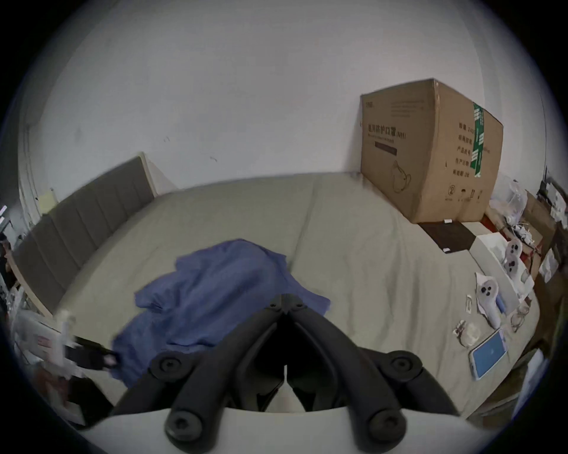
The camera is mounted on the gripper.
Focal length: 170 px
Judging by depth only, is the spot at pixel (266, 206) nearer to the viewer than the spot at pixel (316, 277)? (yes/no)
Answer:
no
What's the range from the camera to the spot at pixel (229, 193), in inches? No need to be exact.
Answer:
It's 32 inches away.
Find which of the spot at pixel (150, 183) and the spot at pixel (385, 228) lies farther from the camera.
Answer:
The spot at pixel (150, 183) is further.
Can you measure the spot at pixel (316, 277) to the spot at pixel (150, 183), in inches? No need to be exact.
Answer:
They're about 53 inches apart.
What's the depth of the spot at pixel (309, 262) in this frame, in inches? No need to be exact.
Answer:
Looks like 16 inches.
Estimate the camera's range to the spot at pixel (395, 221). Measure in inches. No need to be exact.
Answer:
Around 20 inches.
